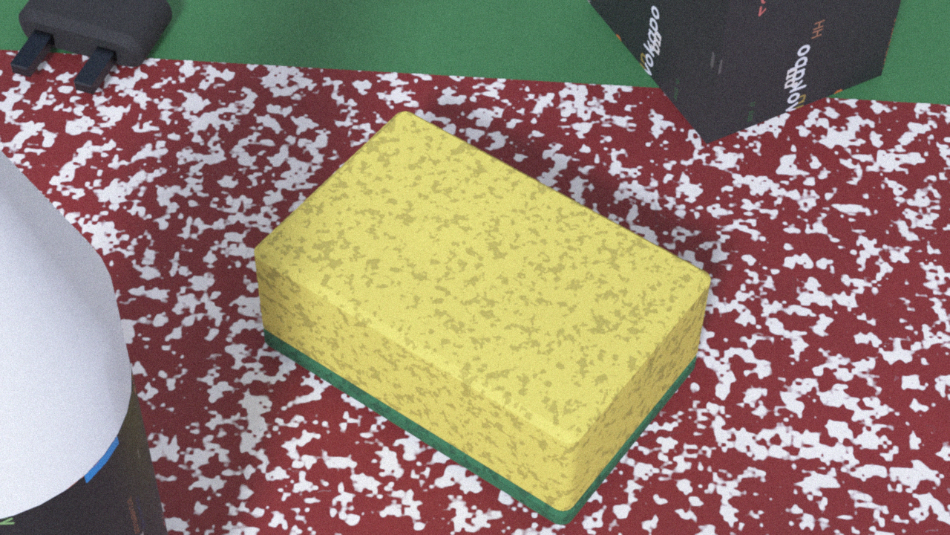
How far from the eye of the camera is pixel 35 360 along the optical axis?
0.320m

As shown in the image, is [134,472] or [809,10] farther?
[809,10]

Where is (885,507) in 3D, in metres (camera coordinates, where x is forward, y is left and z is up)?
(0.479, -0.109, -0.063)

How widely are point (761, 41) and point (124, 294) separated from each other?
0.201 metres

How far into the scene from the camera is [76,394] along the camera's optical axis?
1.082ft

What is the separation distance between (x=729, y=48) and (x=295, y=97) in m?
0.138

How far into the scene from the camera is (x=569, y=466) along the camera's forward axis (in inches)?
17.78

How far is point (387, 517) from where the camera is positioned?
47.5cm

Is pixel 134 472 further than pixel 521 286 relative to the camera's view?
No

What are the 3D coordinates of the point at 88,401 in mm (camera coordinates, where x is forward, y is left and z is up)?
(335, 71, -25)

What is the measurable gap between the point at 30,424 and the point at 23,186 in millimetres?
43

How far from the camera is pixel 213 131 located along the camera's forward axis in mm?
562

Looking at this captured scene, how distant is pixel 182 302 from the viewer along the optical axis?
20.44 inches

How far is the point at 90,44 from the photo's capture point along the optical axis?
57.3 centimetres

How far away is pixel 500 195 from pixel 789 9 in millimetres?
109

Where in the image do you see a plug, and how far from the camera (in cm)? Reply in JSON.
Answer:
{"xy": [90, 34], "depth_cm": 57.1}

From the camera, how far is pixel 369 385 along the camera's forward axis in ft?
1.596

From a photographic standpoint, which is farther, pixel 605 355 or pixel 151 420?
pixel 151 420
